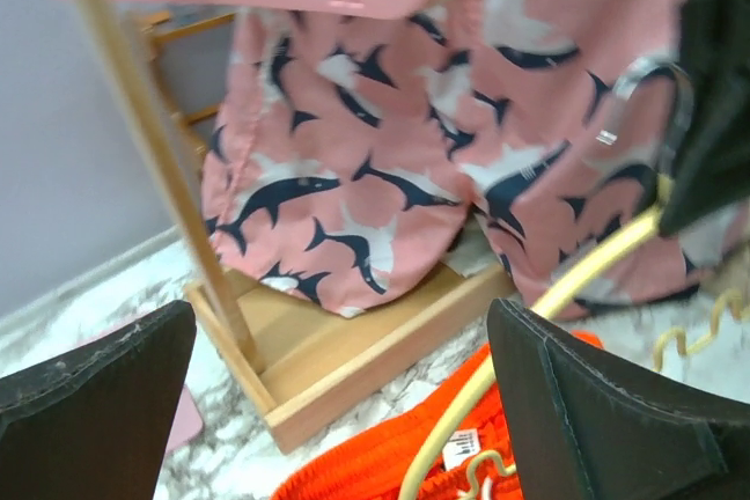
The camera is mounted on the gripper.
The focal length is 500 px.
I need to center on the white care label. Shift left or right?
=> right
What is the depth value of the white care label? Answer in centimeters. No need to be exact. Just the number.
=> 40
